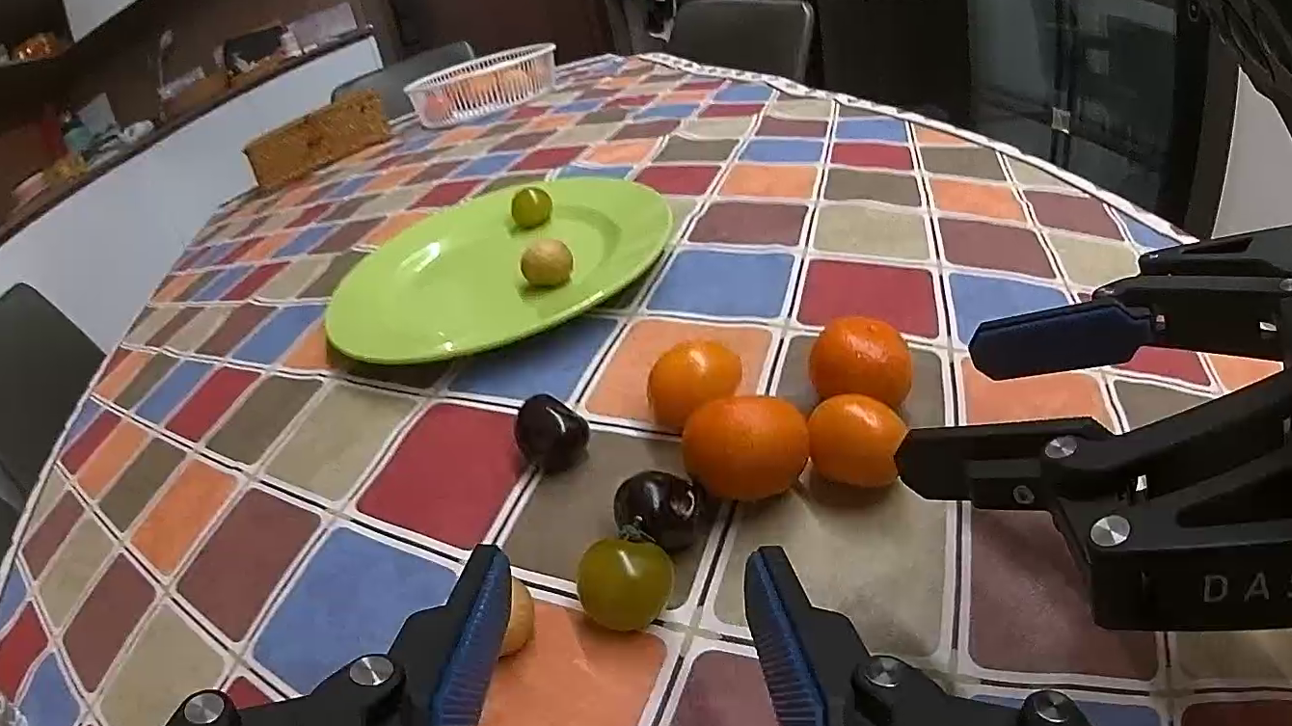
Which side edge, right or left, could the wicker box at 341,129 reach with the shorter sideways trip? left
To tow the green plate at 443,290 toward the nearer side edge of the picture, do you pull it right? no
